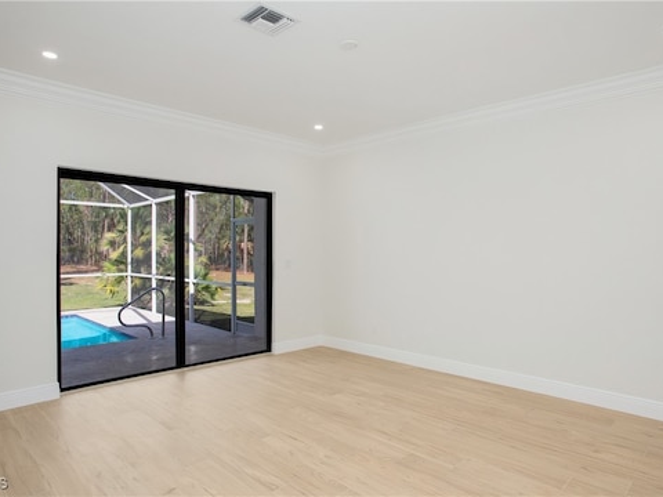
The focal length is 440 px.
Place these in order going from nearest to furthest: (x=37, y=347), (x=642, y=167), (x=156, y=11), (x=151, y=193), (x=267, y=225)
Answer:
(x=156, y=11)
(x=642, y=167)
(x=37, y=347)
(x=151, y=193)
(x=267, y=225)

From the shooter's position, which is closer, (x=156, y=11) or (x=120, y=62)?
(x=156, y=11)

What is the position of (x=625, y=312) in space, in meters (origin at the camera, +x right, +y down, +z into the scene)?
(2.54, 0.56, 3.60)

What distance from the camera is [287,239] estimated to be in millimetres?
6069

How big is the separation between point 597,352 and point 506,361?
89cm

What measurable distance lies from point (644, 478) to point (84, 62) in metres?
4.98

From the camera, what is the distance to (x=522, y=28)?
2889 millimetres

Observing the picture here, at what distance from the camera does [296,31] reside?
3.07 metres

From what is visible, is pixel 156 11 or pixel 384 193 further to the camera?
pixel 384 193

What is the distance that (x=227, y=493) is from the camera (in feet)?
8.31

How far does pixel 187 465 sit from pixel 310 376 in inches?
82.6

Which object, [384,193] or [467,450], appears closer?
[467,450]

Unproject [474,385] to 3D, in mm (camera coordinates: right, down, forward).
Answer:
(1467, 1407, 4394)

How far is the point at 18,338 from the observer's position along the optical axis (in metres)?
4.08

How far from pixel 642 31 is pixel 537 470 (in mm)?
3013

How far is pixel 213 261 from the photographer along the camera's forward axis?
18.2 feet

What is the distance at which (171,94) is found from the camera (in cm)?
441

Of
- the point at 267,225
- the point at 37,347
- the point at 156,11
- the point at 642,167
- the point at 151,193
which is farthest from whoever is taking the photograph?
the point at 267,225

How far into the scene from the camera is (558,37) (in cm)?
299

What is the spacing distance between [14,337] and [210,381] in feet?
5.65

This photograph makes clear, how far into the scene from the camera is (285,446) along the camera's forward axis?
3.12 m

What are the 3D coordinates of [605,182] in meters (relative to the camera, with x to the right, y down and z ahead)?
(2.44, -0.58, 3.72)

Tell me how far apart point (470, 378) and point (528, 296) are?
3.66 ft
